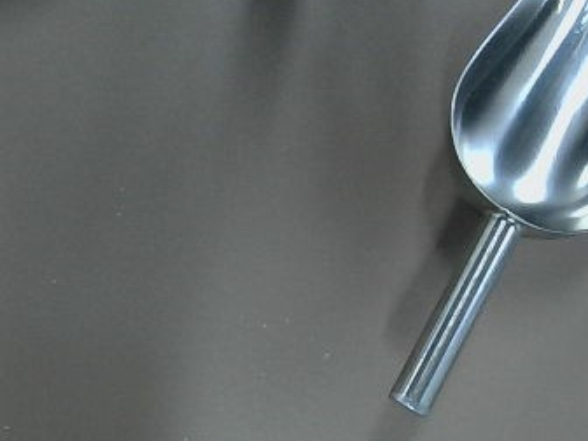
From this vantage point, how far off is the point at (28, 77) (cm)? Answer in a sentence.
The point at (28, 77) appears at a camera distance of 40.0 cm.
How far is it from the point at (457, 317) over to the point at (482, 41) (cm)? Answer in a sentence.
distance from the point at (457, 317) to the point at (482, 41) is roughly 14.8 cm
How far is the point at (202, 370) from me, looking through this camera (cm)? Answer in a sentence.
The point at (202, 370) sits 39.0 cm from the camera.
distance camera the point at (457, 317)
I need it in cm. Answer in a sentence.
From where the picture was taken, the point at (457, 317) is about 34.4 cm away.
